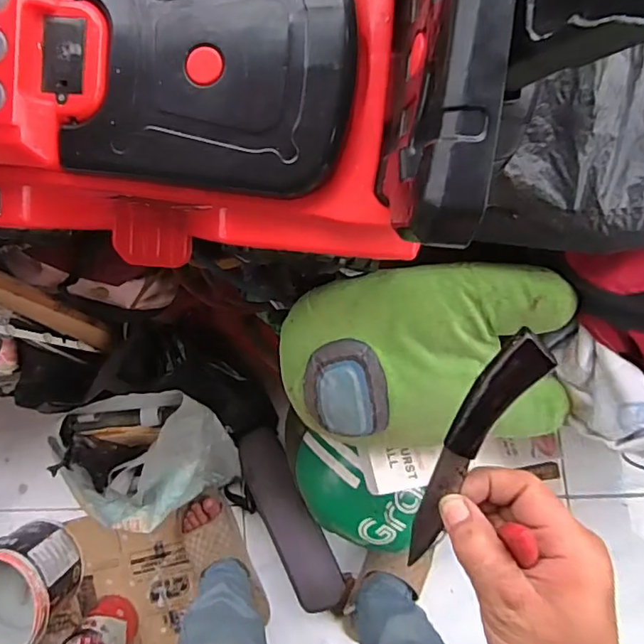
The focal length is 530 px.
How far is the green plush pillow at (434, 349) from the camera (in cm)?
58.0
